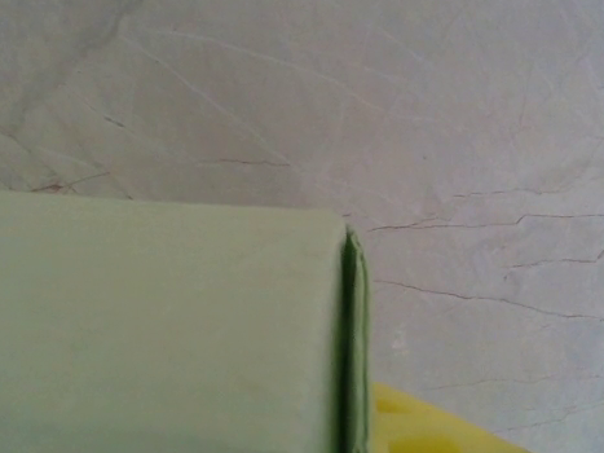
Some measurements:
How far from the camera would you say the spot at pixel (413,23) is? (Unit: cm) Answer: 13.8 centimetres
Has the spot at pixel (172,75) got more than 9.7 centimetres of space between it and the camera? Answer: yes
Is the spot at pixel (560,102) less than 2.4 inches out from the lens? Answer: no
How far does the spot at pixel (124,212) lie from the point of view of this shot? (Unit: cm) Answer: 13.5 centimetres
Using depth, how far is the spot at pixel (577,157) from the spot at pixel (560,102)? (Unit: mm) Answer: 19 millimetres
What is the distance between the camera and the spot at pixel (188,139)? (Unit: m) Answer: 0.138 metres
